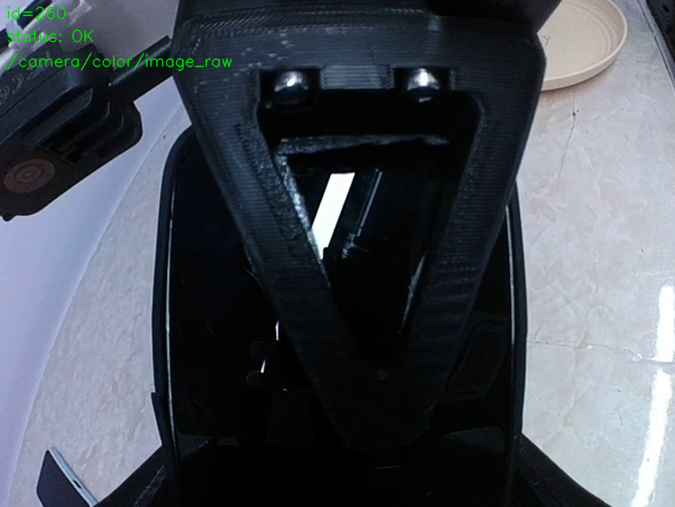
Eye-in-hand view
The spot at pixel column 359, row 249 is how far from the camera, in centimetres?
6.7 centimetres.
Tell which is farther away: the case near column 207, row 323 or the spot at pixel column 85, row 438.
The spot at pixel column 85, row 438.
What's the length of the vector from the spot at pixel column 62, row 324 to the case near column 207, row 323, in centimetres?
56.6 centimetres.
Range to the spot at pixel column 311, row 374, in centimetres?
6.4 centimetres.
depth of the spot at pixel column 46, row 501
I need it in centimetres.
30.9 centimetres.
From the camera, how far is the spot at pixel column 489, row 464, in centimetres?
6.8 centimetres.
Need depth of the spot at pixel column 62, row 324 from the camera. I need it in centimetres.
47.7 centimetres.
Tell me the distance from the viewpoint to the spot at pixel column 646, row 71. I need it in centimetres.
24.4 centimetres.
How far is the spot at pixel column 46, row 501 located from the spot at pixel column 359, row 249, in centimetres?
51.7 centimetres.
